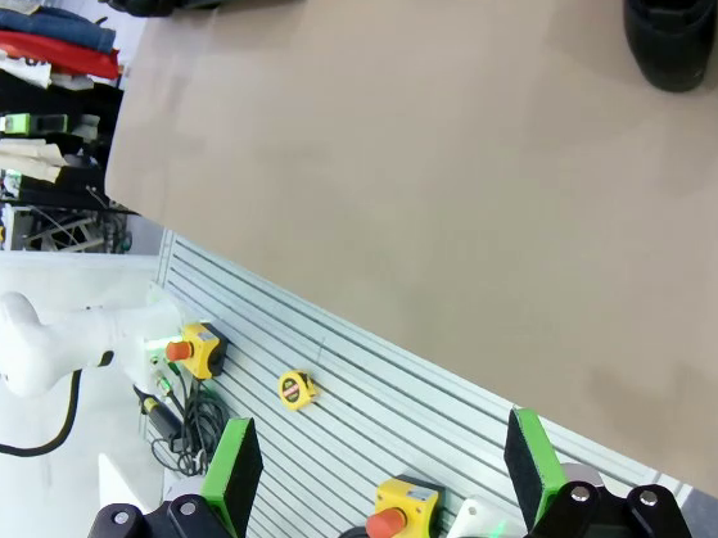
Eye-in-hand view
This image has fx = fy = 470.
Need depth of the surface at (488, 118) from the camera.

Estimated at 39.3 centimeters.

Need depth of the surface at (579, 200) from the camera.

Estimated at 34.4 centimeters.

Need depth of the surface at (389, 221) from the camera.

Estimated at 45.7 centimeters.

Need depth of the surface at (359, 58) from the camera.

Estimated at 48.4 centimeters.

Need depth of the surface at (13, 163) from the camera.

Estimated at 139.3 centimeters.

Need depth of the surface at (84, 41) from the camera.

Estimated at 136.7 centimeters.

